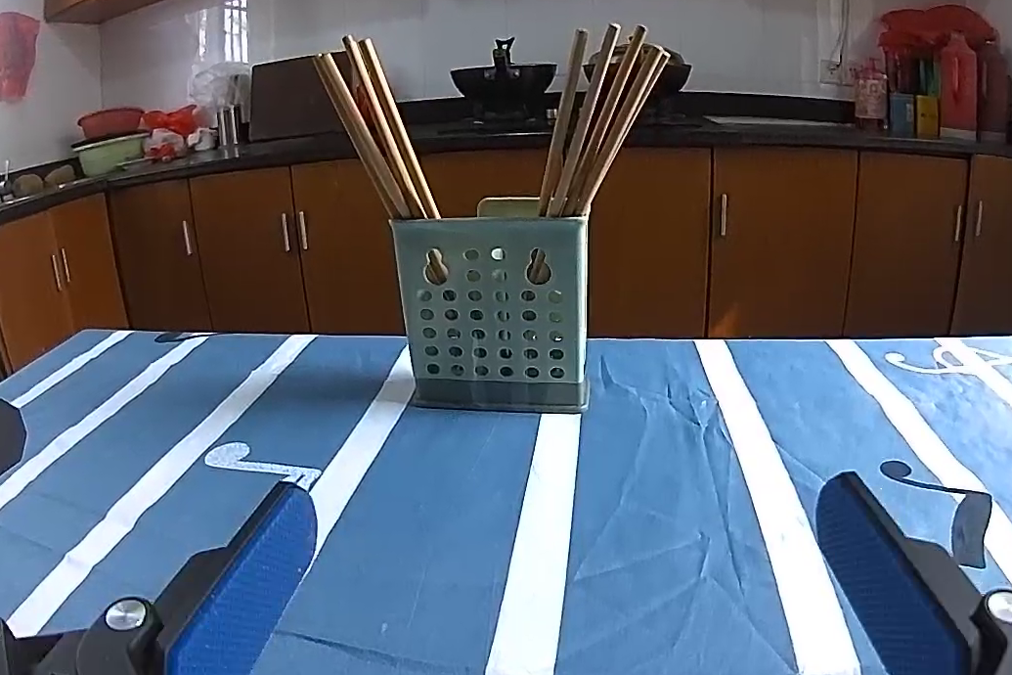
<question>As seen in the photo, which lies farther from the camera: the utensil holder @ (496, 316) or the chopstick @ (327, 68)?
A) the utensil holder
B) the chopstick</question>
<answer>A) the utensil holder</answer>
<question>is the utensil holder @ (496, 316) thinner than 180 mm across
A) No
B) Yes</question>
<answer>B) Yes</answer>
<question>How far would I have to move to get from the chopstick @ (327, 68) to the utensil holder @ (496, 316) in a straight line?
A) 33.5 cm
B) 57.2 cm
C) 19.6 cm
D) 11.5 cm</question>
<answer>C) 19.6 cm</answer>
